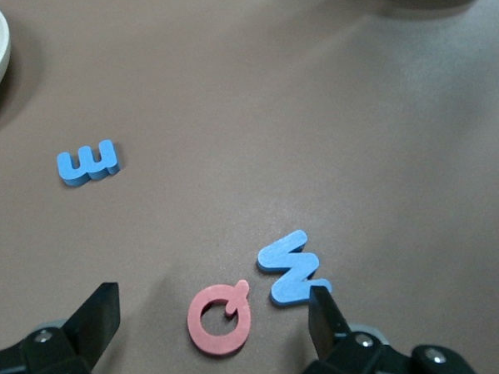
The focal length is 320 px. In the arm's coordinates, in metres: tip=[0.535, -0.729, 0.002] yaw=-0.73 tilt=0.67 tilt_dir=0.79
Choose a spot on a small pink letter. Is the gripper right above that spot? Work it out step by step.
Small pink letter: pixel (231, 296)
Going straight down, the gripper lands at: (214, 301)
Offset right in the image ≈ 0.009 m
Offset up in the image ≈ 0.002 m
Image right, in the arm's axes = (cos(yaw), sin(yaw)) = (cos(-0.73), sin(-0.73)) = (0.745, -0.667)
Image up, in the arm's axes = (-sin(yaw), cos(yaw)) = (0.667, 0.745)
Move = offset right × image right + offset up × image up = 0.009 × (0.745, -0.667) + 0.002 × (0.667, 0.745) = (0.008, -0.005) m
New position = tip + move = (0.535, -0.729) + (0.008, -0.005) = (0.543, -0.734) m
Length of the move = √(0.008² + (-0.005)²) = 0.009 m
Lined up (within 0.02 m)? 0.009 < 0.02, so yes
